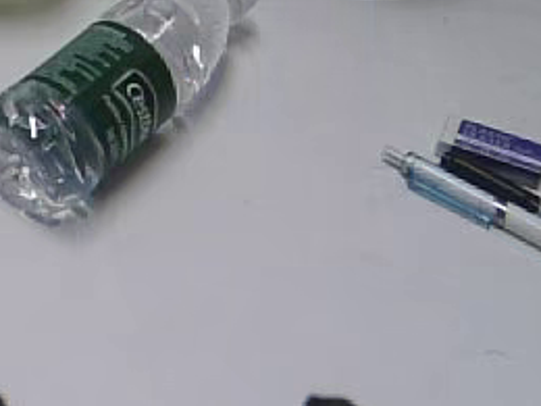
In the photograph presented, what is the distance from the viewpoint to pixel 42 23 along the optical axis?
1.808 feet

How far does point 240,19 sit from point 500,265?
19.9 cm

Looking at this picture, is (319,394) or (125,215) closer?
(319,394)

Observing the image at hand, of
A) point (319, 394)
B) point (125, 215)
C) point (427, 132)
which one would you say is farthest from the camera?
point (427, 132)

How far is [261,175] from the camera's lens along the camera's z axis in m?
0.490

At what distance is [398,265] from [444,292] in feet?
0.073

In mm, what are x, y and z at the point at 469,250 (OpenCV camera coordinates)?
(87, 21, 471)

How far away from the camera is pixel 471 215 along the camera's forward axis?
0.482 metres

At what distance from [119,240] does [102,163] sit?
36mm

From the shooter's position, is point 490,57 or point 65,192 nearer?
point 65,192

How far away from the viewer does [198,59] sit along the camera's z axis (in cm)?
48.8

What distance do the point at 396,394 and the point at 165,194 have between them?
0.139 meters

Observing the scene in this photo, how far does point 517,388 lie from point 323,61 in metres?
0.204

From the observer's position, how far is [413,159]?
49.4cm

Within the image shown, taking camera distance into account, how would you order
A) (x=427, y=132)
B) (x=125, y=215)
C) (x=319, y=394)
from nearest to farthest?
(x=319, y=394) → (x=125, y=215) → (x=427, y=132)

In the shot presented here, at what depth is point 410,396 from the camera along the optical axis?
418 mm

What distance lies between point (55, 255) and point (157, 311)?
0.179 ft

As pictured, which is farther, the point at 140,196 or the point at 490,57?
the point at 490,57

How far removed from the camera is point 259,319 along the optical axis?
434 millimetres

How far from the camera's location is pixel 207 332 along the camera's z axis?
1.403 feet

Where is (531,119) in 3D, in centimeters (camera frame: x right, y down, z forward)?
(12.7, -4.1, 53.1)

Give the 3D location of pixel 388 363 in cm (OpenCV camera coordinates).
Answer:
(4.7, 6.5, 42.7)

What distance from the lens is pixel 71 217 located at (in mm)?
461
